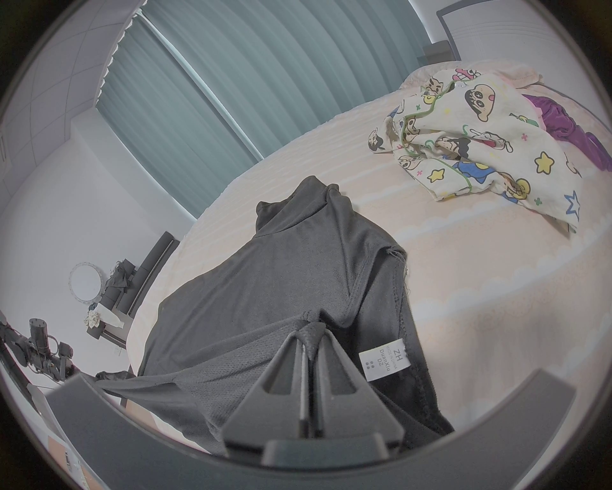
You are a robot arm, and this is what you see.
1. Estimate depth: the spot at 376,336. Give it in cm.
10.5
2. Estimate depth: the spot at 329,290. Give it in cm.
15.3
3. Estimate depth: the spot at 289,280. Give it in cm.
19.0
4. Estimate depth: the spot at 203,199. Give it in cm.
197.2
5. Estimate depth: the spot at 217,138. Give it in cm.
134.6
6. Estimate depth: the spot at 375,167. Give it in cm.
25.3
